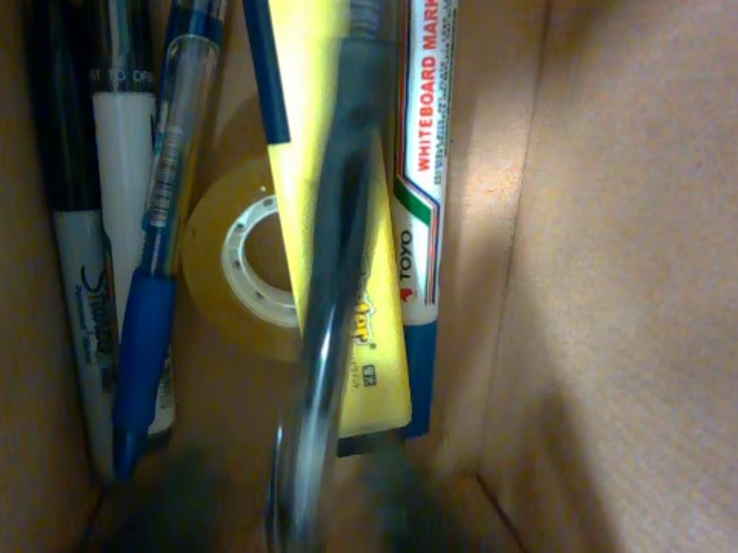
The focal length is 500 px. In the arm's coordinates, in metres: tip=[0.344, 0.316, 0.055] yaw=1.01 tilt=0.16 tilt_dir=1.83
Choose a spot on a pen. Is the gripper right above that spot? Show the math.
Pen: at (176, 120)
Where the gripper would land: (279, 353)
Offset right in the picture ≈ -0.024 m
Offset up in the picture ≈ 0.061 m
Picture right, in the arm's axes = (cos(yaw), sin(yaw)) = (cos(1.01), sin(1.01)) = (0.532, 0.847)
Picture up, in the arm's axes = (-sin(yaw), cos(yaw)) = (-0.847, 0.532)
Move = offset right · picture right + offset up · picture up = -0.024 · (0.532, 0.847) + 0.061 · (-0.847, 0.532) = (-0.064, 0.012) m
Goal = tip + move = (0.344, 0.316) + (-0.064, 0.012) = (0.280, 0.328) m
Distance to move = √((-0.064)² + 0.012²) = 0.065 m
Lined up (within 0.02 m)? 0.065 ≥ 0.02, so no
